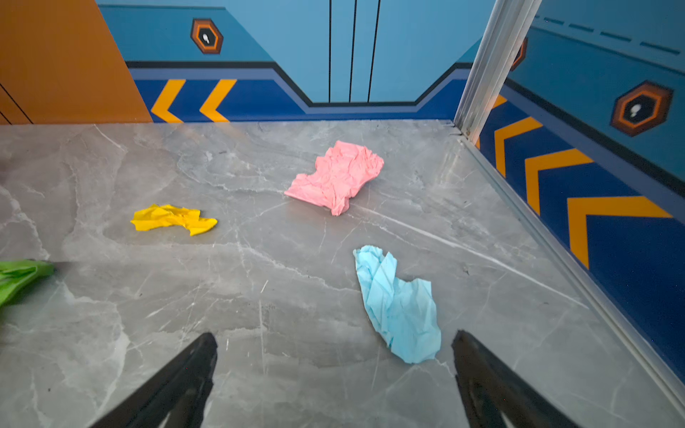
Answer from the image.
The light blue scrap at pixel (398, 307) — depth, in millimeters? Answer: From the viewpoint of this photo, the light blue scrap at pixel (398, 307) is 190 mm away.
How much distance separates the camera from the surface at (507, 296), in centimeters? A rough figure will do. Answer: From where the picture was taken, the surface at (507, 296) is about 21 cm away.
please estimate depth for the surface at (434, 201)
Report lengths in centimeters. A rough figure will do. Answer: The surface at (434, 201) lies at roughly 29 cm from the camera.
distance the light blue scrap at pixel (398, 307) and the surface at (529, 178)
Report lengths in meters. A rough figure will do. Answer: Between the light blue scrap at pixel (398, 307) and the surface at (529, 178), the distance is 0.31 m.
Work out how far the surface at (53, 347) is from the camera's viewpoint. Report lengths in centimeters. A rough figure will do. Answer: From the lens, the surface at (53, 347) is about 17 cm away.
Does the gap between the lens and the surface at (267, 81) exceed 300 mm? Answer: yes
